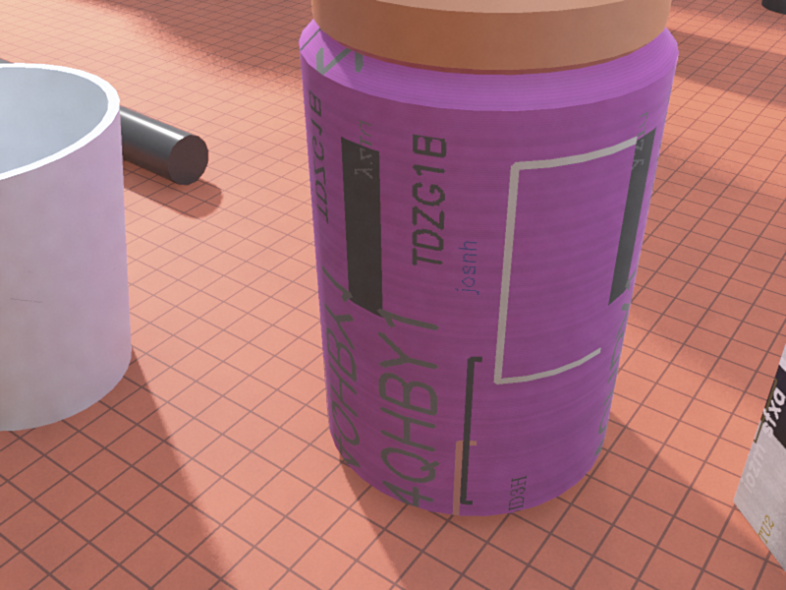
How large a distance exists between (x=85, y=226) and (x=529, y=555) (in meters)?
0.16

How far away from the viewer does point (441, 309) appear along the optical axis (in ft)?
0.64

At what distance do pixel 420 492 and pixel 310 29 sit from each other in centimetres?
12.5

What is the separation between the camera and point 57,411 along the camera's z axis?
0.895 feet

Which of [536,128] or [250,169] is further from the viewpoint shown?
[250,169]

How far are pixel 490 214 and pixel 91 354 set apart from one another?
15.3cm

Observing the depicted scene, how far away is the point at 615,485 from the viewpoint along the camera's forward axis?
0.823 ft

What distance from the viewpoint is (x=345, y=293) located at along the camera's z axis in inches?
8.30

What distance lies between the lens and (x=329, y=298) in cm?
22.1

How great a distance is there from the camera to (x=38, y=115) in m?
0.28

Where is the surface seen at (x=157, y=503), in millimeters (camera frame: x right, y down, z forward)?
(-69, 61, 247)

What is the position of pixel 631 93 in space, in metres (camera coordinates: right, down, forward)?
(0.049, -0.041, 0.172)

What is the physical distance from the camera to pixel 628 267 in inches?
8.16

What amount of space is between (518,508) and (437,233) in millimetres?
93

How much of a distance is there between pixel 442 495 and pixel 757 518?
0.09m

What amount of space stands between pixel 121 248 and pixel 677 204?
0.25m

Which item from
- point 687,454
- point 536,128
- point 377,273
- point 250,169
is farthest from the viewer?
point 250,169

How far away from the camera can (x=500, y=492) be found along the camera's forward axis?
9.04 inches

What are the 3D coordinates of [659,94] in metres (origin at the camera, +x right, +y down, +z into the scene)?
(0.057, -0.043, 0.181)

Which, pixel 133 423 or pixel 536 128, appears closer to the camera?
pixel 536 128

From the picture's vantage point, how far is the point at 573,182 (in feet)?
0.58

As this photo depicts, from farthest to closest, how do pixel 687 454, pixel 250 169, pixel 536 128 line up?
pixel 250 169 → pixel 687 454 → pixel 536 128
